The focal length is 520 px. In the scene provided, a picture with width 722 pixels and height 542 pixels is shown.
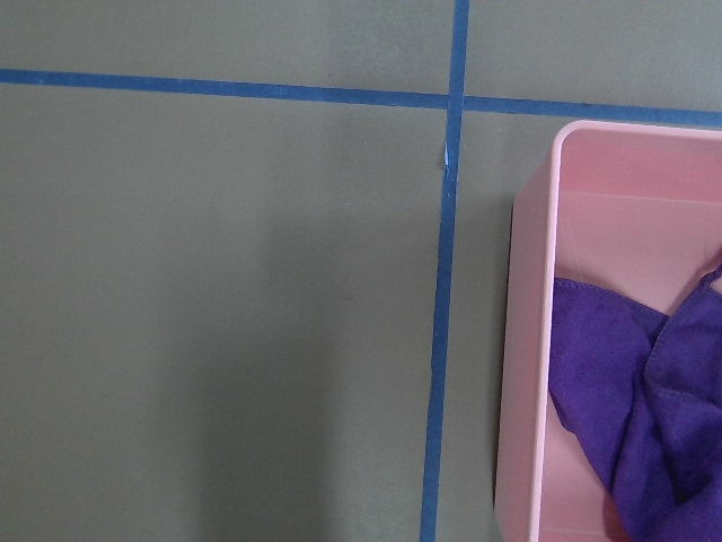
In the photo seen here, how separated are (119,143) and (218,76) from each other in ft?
0.273

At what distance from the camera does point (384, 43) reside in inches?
14.22

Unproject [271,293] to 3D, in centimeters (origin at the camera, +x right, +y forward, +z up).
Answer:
(-6.2, 35.3, -1.6)

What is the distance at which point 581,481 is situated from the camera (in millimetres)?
342

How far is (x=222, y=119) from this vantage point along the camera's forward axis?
361 mm

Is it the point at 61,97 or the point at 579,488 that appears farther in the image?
the point at 61,97

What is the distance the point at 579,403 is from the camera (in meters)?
0.327

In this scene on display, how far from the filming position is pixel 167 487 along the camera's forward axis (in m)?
0.346

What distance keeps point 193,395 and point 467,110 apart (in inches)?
10.54

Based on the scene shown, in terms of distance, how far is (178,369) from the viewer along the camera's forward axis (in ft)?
1.149

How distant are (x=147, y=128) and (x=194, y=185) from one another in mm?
53

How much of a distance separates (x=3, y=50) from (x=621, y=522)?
0.522 m

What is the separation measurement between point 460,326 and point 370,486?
0.121m

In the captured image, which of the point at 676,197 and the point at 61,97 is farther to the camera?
the point at 61,97

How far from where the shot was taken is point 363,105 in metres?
0.359

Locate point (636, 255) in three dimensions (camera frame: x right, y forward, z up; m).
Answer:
(0.183, 0.349, 0.009)

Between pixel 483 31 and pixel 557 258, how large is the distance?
0.164 m

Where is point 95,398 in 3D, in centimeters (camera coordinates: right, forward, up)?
(-17.9, 34.9, -8.6)

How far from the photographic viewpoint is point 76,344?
1.153ft

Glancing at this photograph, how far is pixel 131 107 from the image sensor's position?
1.191 feet
